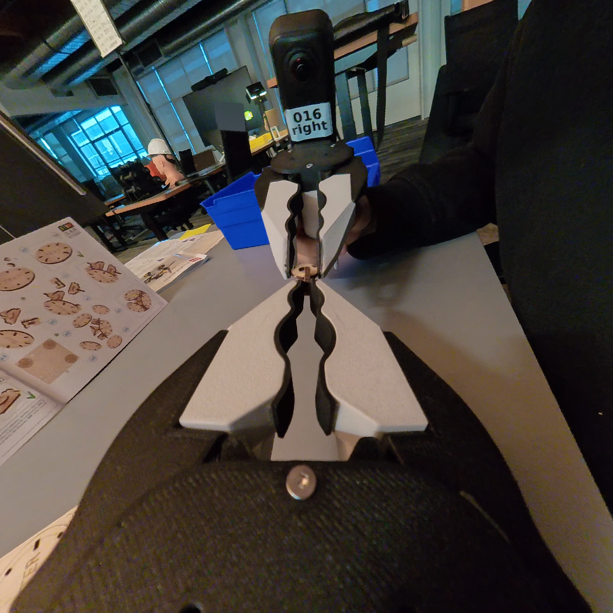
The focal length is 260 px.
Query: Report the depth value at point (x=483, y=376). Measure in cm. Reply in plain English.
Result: About 17.7 centimeters from the camera.
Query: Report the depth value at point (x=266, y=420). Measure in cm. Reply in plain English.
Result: About 6.8 centimeters from the camera.
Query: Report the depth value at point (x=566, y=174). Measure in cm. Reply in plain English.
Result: About 15.4 centimeters from the camera.
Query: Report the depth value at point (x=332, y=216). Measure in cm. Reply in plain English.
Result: About 17.2 centimeters from the camera.
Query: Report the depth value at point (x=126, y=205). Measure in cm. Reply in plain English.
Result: About 223.3 centimeters from the camera.
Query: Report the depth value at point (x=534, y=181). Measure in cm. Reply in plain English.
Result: About 17.8 centimeters from the camera.
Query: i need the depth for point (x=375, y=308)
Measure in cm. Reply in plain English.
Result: Looks like 26.3 centimeters.
